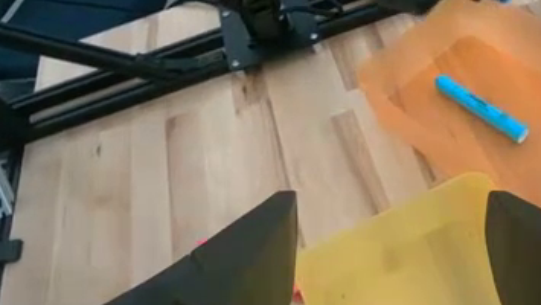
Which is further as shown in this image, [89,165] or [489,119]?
[89,165]

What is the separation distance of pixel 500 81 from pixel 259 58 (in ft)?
0.982

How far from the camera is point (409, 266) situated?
1.478 ft

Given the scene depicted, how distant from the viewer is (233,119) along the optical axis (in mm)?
624

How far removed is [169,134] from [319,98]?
193mm

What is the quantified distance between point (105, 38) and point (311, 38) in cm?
35.1

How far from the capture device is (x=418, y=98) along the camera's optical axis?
0.551 m

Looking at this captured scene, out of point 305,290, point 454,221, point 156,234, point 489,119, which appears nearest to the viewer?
point 305,290

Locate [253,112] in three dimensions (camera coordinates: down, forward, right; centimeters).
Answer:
(-5.0, 62.1, -1.9)

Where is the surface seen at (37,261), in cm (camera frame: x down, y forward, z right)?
(12.0, 59.7, -25.4)

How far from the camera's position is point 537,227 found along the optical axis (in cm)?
7.9

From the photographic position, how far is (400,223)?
0.430m

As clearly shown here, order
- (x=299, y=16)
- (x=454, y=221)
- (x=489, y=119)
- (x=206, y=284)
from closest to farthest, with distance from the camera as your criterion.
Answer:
(x=206, y=284), (x=454, y=221), (x=489, y=119), (x=299, y=16)

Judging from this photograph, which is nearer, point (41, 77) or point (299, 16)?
point (299, 16)

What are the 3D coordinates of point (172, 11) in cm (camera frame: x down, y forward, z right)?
(-22.0, 78.9, -14.9)

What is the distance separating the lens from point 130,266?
0.553 metres

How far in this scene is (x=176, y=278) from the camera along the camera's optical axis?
69 mm

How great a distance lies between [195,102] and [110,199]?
156 millimetres

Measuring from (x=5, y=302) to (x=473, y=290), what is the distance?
48.5 cm

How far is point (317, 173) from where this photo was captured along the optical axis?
0.541 meters

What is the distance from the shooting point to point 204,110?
2.129 ft

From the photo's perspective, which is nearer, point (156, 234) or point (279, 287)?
point (279, 287)

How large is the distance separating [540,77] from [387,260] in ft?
0.893
